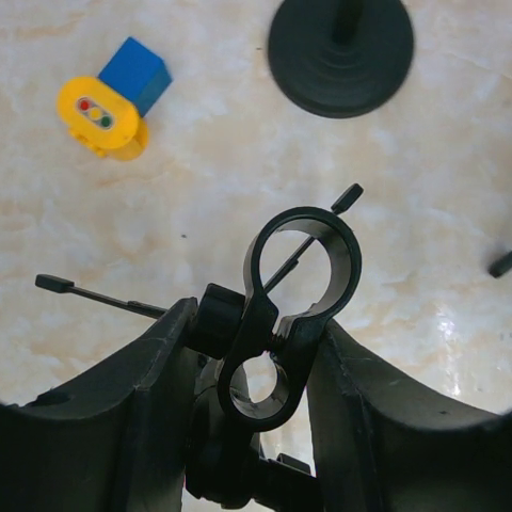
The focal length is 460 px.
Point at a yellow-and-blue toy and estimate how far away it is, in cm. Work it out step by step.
Location: (104, 104)
Edges: (83, 144), (152, 52)
Size in the image = √((152 − 83)² + (144 − 52)²) = 115 px
True size ≈ 8.1 cm
Distance = focal length × true size ÷ size in the image = 460 × 8.1 ÷ 115 = 32.4 cm
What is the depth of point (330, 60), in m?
0.332
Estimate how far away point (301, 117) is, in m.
0.348
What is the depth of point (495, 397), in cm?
32.6
